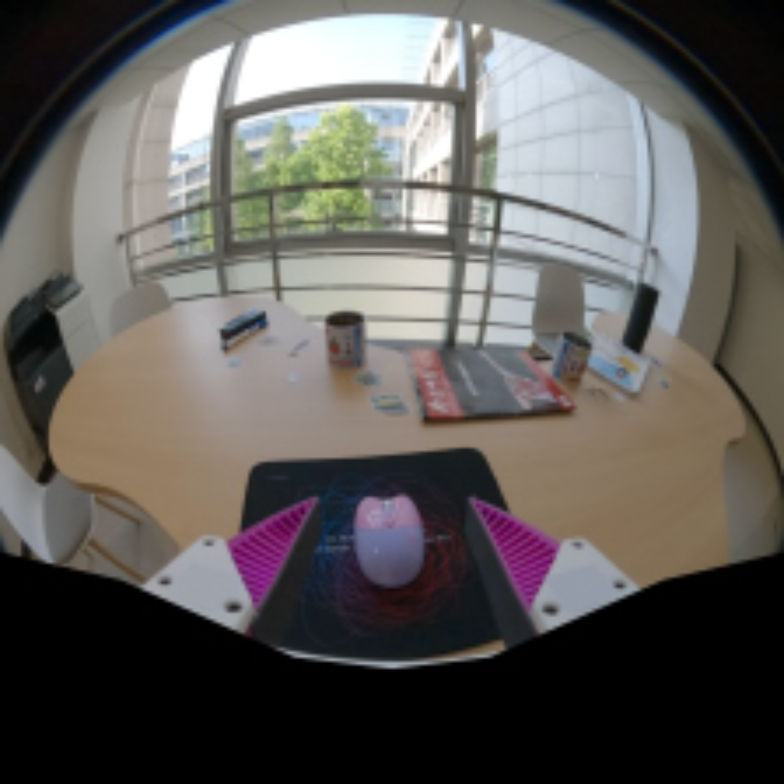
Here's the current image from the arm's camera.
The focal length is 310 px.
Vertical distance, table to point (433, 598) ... 0.0 cm
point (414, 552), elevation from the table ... 3.6 cm
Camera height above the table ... 29.0 cm
